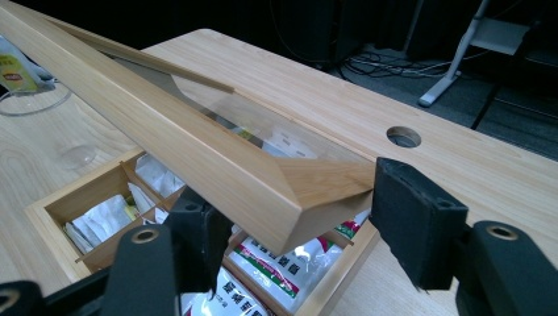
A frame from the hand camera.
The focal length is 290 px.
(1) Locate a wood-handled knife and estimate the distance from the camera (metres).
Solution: I can't answer that: there isn't a wood-handled knife in the photo.
(2) Point to the lid.
Solution: (199, 150)
